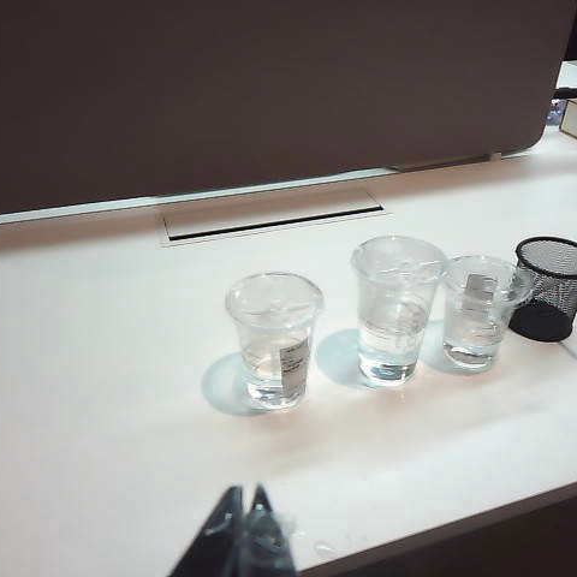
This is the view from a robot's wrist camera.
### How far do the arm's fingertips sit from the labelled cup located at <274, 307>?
0.427 meters

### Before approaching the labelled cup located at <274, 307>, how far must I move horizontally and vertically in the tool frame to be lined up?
left 0.019 meters / down 0.188 meters

